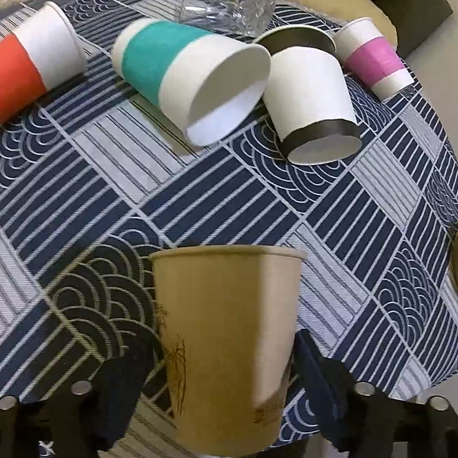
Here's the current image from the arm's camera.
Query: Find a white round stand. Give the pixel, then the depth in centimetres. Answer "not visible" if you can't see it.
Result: not visible
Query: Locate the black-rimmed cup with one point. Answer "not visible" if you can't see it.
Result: (312,99)
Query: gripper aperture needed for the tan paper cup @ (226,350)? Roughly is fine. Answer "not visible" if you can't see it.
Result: 5 centimetres
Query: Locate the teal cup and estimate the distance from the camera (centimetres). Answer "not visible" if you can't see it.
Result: (188,76), 11 centimetres
